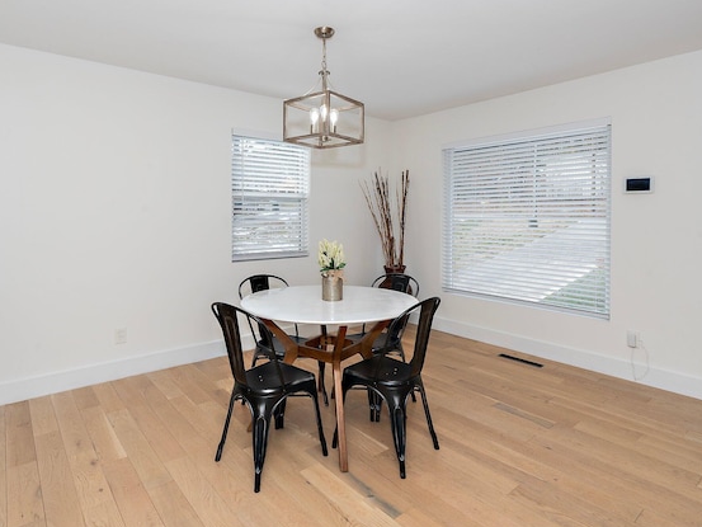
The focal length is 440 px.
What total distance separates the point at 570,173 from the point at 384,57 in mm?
1909

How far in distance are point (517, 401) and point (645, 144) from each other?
213 cm

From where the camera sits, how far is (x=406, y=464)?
7.36 feet

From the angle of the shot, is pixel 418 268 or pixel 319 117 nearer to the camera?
pixel 319 117

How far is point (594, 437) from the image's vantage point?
2576mm

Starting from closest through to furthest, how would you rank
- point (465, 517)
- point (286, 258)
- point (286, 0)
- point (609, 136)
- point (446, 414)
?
1. point (465, 517)
2. point (286, 0)
3. point (446, 414)
4. point (609, 136)
5. point (286, 258)

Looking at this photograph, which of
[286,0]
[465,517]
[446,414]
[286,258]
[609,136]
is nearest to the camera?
[465,517]

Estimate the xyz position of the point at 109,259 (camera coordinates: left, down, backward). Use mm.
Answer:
(1853, -29, -3270)

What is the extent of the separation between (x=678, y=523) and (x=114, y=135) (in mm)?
3992

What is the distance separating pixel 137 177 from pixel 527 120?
3.39 m

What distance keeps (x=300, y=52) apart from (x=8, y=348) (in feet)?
9.32

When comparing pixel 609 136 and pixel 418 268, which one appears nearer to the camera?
pixel 609 136

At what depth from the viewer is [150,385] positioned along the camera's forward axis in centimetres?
321

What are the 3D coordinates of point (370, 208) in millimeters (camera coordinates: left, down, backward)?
(-213, -631, -5077)

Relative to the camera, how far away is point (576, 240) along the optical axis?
3.83 m

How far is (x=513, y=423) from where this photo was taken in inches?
107

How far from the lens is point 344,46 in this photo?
9.50 ft

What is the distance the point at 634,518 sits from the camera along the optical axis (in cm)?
188

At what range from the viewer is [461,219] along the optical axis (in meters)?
4.71

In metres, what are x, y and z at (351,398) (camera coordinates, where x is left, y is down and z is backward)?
(0.00, 0.94, -3.07)

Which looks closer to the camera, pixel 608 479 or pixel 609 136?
pixel 608 479

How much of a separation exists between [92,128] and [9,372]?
1.81 m

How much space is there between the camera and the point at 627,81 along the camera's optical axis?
135 inches
